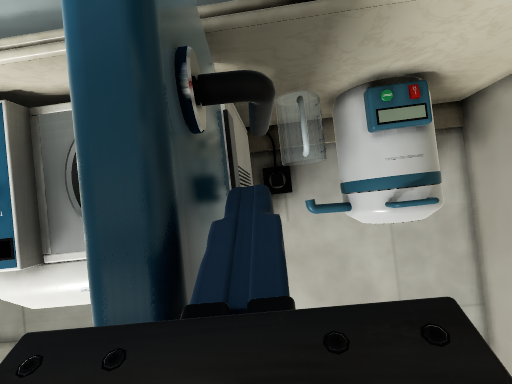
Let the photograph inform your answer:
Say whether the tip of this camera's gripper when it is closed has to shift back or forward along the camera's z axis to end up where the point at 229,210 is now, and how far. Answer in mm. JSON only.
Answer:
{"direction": "back", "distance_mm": 26}

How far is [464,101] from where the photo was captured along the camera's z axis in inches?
34.49

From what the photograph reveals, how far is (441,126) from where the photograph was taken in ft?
2.93

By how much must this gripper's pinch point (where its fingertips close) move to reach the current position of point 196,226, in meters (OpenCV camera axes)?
(-0.031, 0.009, 0.012)

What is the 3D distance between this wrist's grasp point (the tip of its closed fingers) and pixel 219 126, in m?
0.25

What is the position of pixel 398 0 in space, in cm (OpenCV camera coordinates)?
(17.4, -23.4, 37.2)

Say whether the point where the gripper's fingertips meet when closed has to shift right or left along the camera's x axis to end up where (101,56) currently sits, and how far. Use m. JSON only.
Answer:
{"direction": "left", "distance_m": 0.059}

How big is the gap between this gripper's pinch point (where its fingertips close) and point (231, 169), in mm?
311

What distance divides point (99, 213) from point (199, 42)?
0.690 feet

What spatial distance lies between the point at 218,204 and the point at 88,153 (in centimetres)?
16.5

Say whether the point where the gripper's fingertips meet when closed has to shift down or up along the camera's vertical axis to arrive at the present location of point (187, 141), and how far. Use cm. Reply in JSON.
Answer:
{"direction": "up", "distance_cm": 3.7}

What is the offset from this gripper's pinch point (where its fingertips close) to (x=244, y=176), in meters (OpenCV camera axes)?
(-0.023, -0.043, 0.513)

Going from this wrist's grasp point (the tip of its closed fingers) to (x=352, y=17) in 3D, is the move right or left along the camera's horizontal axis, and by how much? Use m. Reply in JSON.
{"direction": "right", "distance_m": 0.127}

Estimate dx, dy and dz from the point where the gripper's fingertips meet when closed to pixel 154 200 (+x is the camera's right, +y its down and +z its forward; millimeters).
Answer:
(-38, -6, -34)

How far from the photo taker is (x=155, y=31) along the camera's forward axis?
0.420ft

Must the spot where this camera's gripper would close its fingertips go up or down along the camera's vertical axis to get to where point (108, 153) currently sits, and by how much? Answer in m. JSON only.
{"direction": "up", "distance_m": 0.024}

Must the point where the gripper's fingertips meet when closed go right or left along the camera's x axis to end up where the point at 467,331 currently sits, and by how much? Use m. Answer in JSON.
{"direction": "right", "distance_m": 0.040}

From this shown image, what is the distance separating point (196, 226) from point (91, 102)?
7.8cm

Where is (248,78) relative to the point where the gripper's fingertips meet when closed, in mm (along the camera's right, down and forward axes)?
(-2, -72, 16)

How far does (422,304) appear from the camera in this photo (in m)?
0.06
